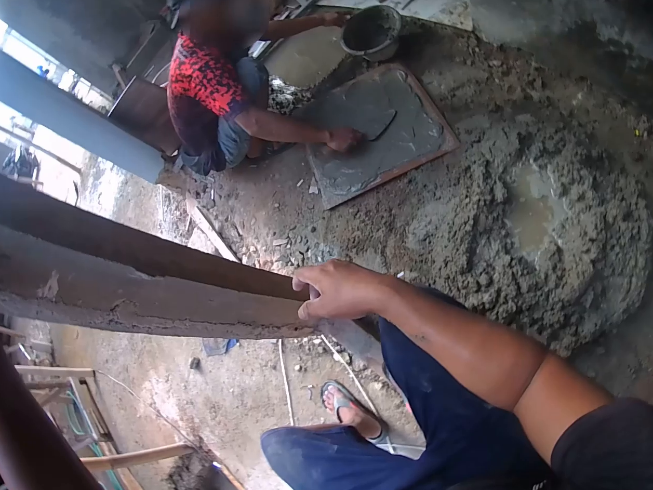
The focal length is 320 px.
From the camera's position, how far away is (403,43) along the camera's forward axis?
1155 millimetres

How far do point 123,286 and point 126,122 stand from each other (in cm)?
135.1

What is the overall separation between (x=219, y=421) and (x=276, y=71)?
165.9cm

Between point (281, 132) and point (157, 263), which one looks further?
point (281, 132)

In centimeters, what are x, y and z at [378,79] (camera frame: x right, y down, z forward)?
(19.7, -65.2, 112.8)

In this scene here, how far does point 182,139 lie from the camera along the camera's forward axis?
1067mm

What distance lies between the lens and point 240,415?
3.935 feet

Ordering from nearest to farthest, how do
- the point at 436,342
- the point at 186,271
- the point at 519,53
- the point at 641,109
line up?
the point at 436,342, the point at 186,271, the point at 641,109, the point at 519,53

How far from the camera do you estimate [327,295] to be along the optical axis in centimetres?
38.9

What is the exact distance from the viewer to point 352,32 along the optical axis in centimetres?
107.4

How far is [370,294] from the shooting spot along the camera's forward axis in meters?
0.362

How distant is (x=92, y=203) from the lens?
2460 millimetres

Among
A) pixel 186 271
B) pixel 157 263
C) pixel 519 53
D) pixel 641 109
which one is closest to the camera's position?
pixel 157 263

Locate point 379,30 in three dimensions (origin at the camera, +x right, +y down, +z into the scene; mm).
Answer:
(206, -907, 1122)

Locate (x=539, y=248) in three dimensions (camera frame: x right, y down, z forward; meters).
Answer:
(0.548, 0.014, 0.693)

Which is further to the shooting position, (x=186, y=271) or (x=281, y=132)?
(x=281, y=132)

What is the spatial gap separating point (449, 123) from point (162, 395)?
1842 mm

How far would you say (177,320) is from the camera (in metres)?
0.486

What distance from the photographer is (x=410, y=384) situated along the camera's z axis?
40.3cm

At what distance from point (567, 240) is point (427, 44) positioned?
3.166 feet

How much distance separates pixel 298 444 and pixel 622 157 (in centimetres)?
122.0

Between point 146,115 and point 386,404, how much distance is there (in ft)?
5.268

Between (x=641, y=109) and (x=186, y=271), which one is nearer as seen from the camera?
(x=186, y=271)
